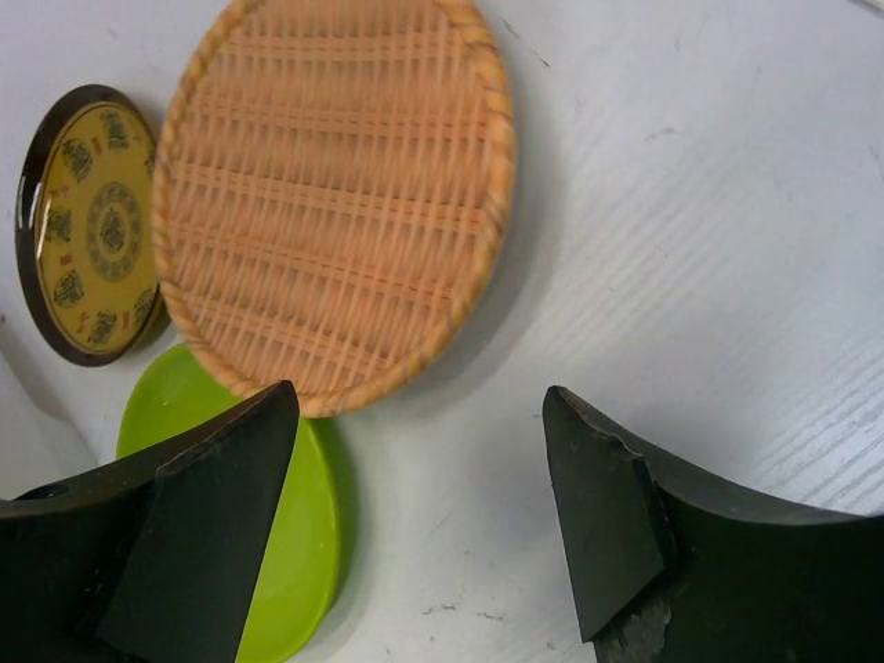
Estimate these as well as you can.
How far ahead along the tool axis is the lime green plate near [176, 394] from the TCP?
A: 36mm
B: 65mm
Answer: B: 65mm
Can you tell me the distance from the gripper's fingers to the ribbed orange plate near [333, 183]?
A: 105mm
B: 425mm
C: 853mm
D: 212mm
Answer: A: 105mm
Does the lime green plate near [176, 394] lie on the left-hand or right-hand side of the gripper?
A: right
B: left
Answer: B: left
